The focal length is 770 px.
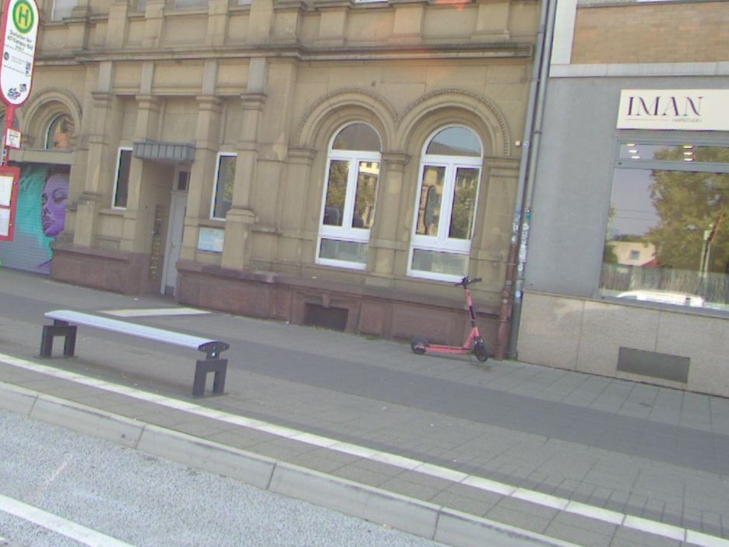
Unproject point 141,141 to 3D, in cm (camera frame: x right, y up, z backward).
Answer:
(-451, 258, -1505)

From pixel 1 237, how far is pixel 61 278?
875 centimetres

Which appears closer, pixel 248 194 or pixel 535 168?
pixel 535 168

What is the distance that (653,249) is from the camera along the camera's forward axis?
1757 cm

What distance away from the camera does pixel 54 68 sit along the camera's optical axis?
54.0ft

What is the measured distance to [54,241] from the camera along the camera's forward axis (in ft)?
57.4

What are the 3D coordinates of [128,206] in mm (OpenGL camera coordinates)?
(-4822, 1317, -15196)

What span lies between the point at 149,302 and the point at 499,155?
6.81m

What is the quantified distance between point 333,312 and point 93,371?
7771mm

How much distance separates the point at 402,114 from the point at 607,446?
753cm

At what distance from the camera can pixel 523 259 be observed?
1273cm

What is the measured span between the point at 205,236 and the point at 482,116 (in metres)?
5.48

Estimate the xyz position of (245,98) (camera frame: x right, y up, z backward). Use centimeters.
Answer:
(-221, 313, -1410)

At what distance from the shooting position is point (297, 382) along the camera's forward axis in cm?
831

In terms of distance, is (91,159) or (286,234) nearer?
(286,234)

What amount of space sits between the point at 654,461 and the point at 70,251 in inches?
488

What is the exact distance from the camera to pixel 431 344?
11965mm

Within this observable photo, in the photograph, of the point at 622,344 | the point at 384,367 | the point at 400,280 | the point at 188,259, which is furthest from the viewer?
the point at 188,259

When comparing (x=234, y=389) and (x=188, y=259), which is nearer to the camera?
(x=234, y=389)

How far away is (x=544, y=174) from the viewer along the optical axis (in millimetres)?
12722

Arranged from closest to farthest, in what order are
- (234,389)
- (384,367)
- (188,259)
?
(234,389), (384,367), (188,259)

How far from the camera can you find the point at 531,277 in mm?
12714

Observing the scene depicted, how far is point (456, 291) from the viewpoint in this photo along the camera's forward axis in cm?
1329
